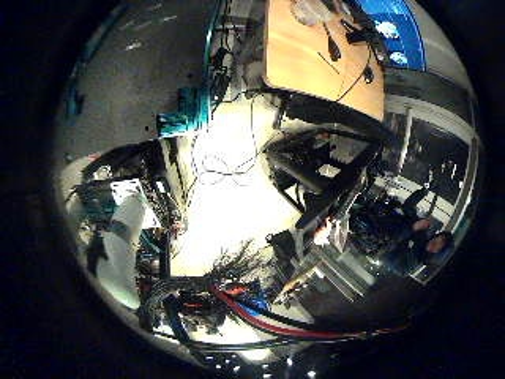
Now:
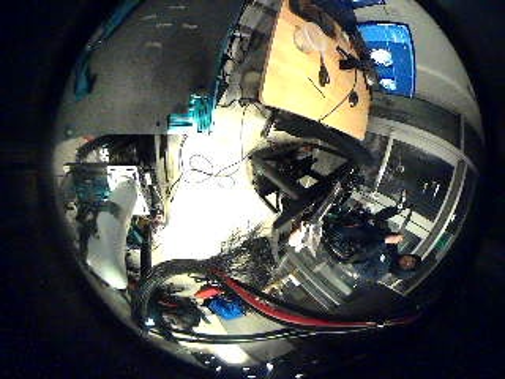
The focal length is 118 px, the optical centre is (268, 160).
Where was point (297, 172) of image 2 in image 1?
[315, 162]
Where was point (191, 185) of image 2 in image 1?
[207, 187]
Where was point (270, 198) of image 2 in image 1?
[290, 192]
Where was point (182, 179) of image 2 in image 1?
[197, 182]
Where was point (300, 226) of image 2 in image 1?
[326, 222]
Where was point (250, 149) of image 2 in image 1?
[263, 142]
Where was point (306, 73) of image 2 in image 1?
[314, 48]
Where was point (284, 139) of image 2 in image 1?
[299, 128]
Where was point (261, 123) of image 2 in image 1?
[271, 114]
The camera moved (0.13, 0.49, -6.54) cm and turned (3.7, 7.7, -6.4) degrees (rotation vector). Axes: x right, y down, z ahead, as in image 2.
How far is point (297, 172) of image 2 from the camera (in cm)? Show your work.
Match in image 1: (315, 162)
Lens distortion: small
Without the rotation = (315, 162) rotated by (-3.7, -7.7, 6.4) degrees = (297, 174)
Shift in y = 174 - 172 = 2 px, too small to triangulate
Depth by eye ≈ 144.3 cm
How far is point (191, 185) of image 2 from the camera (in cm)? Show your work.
Match in image 1: (207, 187)
Lens distortion: too large to triangulate
Depth by eye ≈ 104.7 cm
